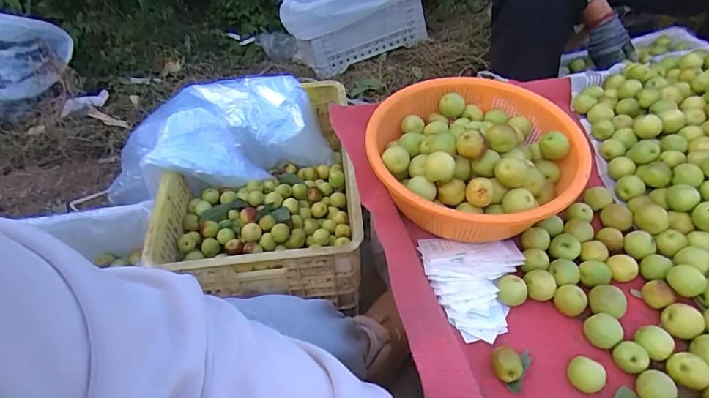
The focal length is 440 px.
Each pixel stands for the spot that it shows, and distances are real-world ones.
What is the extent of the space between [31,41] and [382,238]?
1.36 meters

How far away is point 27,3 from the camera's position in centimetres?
141.1

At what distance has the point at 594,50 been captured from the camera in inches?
39.47

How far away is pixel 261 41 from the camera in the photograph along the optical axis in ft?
5.79

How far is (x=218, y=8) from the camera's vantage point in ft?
5.72

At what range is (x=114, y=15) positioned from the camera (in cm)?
147.0

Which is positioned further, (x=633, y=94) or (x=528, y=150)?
(x=633, y=94)

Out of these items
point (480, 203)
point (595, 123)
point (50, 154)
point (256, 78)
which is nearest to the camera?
point (480, 203)

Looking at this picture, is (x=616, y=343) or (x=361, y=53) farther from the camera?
(x=361, y=53)

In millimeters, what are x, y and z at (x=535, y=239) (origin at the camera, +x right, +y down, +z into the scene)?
(220, 50, 535)

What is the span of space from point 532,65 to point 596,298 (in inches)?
26.74

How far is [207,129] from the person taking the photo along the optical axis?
2.845 ft

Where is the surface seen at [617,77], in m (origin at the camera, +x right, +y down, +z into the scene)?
(0.445, -0.205, 0.742)

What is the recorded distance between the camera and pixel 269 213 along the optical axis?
844mm

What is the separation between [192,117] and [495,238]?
607 millimetres

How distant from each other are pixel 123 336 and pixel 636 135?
0.69 meters

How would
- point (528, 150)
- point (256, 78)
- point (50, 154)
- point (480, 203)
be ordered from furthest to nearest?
point (50, 154) > point (256, 78) > point (528, 150) > point (480, 203)

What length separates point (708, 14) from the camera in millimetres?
1150

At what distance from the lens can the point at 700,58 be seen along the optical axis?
759mm

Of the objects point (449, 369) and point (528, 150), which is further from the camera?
point (528, 150)

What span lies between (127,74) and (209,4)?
491 mm

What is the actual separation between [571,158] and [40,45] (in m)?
1.47

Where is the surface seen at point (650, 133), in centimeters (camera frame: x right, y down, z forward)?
(42.2, -9.4, 62.7)
